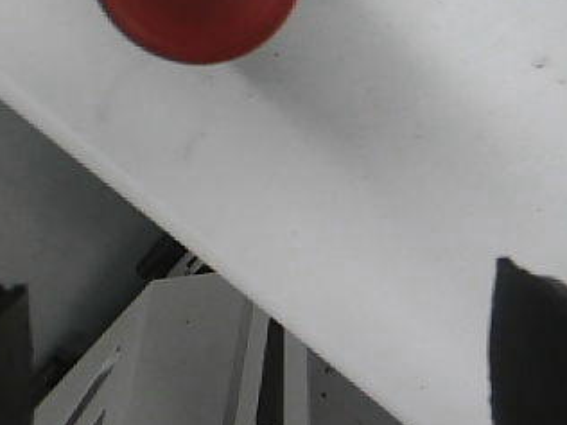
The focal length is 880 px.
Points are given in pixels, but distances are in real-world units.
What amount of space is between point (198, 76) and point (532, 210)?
104 millimetres

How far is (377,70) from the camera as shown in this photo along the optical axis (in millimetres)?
238

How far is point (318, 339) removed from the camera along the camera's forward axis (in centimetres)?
27.1

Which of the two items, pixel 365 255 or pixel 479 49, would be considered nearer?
pixel 479 49

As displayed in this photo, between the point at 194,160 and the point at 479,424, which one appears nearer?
the point at 194,160

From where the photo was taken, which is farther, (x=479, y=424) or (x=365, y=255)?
(x=479, y=424)

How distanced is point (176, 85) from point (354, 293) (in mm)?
82

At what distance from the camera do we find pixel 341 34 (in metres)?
0.234

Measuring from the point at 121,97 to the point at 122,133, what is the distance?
10 millimetres

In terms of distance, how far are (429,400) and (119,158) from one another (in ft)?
0.402

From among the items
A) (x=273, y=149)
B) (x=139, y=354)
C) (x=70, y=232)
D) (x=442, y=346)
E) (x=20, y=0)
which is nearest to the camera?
(x=20, y=0)

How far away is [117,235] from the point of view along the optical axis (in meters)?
1.140

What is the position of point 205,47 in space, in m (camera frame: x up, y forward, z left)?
(0.030, 0.158, 0.014)

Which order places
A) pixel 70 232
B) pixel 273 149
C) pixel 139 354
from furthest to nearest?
pixel 70 232 > pixel 139 354 > pixel 273 149

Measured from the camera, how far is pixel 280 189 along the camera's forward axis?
9.87 inches

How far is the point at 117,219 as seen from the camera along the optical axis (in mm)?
1130

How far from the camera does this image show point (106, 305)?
1.179 meters

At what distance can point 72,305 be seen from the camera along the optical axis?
117.6 centimetres

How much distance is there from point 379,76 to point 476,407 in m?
0.113

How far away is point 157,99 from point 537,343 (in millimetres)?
148

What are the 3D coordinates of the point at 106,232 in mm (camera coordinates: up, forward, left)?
(-25, 1136, 228)

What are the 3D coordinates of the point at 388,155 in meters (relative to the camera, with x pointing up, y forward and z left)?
(0.016, 0.248, -0.030)

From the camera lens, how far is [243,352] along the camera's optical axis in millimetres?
871
